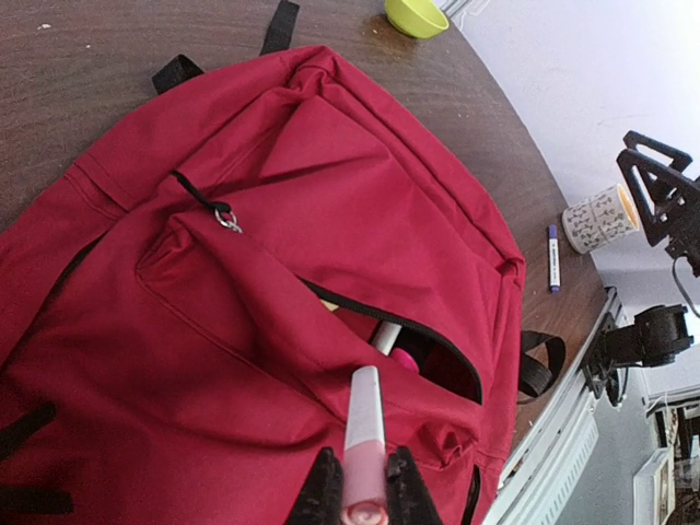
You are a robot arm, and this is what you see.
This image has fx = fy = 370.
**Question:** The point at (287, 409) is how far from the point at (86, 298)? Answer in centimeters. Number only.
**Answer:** 11.7

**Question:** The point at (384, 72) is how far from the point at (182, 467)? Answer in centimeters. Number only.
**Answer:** 45.3

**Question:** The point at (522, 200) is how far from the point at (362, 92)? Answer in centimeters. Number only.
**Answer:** 34.1

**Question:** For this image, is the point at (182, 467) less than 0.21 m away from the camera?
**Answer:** Yes

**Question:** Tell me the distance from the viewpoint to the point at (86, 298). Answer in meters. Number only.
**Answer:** 0.147

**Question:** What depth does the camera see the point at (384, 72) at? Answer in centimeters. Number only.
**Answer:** 41.6

